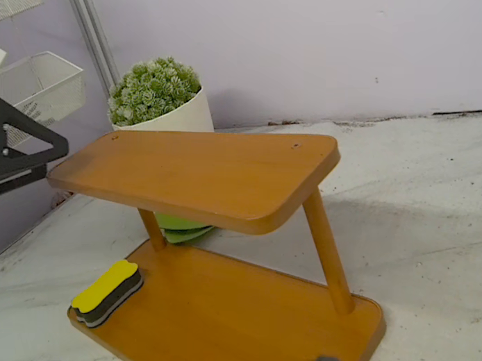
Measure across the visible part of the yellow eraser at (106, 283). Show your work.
Physical span ≈ 7.0 cm
Edge pixels: (77, 309), (131, 262)
Span in the image = √((131 - 77)² + (309 - 262)²) = 72 px
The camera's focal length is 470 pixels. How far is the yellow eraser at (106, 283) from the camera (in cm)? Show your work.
Distance = focal length · physical span / span in the image = 470 · 7.0 / 72 = 45.7 cm
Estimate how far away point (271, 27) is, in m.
0.707
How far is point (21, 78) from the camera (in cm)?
81.9
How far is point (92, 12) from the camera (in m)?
0.943
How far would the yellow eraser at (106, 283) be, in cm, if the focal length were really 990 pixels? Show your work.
Distance = focal length · physical span / span in the image = 990 · 7.0 / 72 = 96.2 cm
